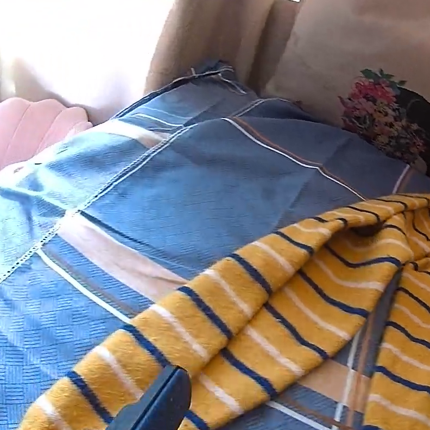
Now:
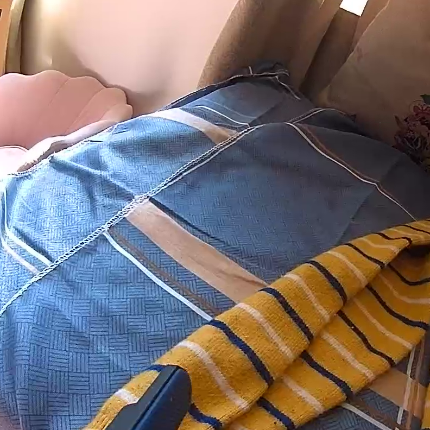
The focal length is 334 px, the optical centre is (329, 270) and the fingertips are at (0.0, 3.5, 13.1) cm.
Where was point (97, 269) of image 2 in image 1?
[31, 285]
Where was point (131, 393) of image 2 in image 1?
[48, 400]
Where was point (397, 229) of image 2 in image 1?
[336, 212]
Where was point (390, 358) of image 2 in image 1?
[323, 350]
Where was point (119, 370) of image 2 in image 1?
[49, 379]
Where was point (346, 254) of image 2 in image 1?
[269, 243]
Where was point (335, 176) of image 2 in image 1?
[273, 165]
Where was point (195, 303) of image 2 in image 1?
[118, 309]
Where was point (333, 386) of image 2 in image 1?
[253, 385]
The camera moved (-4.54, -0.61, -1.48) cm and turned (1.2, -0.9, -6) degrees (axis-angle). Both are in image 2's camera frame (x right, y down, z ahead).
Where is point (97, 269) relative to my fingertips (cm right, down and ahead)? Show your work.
Same point in image 1: (31, 285)
Lens distortion: too large to triangulate
Depth ≈ 16.3 cm
Right of the camera ≈ -13.7 cm
Down from the camera ≈ -0.1 cm
From the fingertips = (right, down, depth) - fingertips = (-13.7, -0.1, 16.3) - (0.0, 3.5, 13.1) = (-13.7, -3.6, 3.2) cm
Would closing now pinch that exact spot? no
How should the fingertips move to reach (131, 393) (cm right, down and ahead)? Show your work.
Same point in image 1: (48, 400)
Lens distortion: too large to triangulate
Depth ≈ 11.4 cm
Right of the camera ≈ -8.2 cm
Down from the camera ≈ 5.1 cm
From the fingertips = (right, down, depth) - fingertips = (-8.2, 5.1, 11.4) - (0.0, 3.5, 13.1) = (-8.2, 1.6, -1.7) cm
Would closing now pinch that exact spot? no
